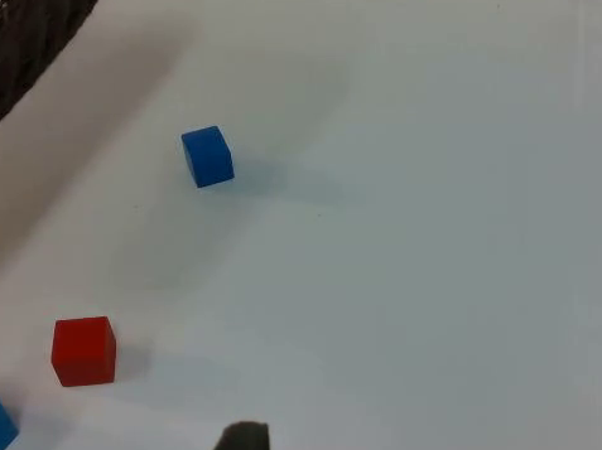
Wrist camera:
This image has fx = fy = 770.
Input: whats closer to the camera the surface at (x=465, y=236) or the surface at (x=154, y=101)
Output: the surface at (x=465, y=236)
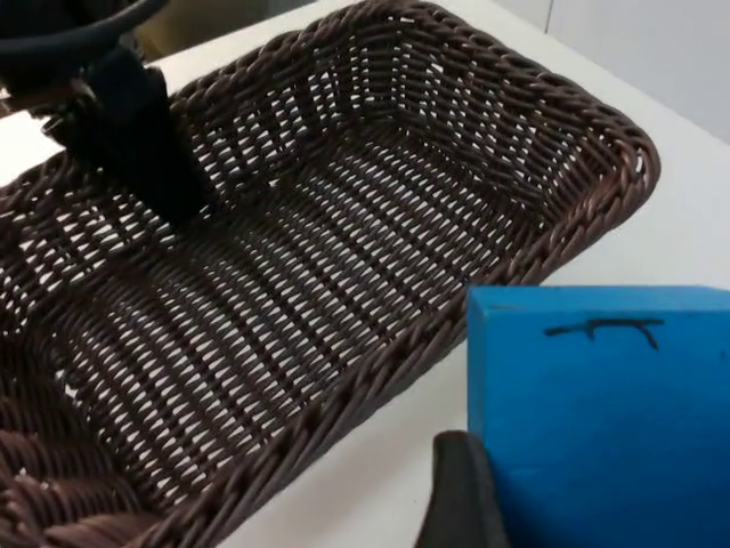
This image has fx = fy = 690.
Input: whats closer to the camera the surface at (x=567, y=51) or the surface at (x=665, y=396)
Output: the surface at (x=665, y=396)
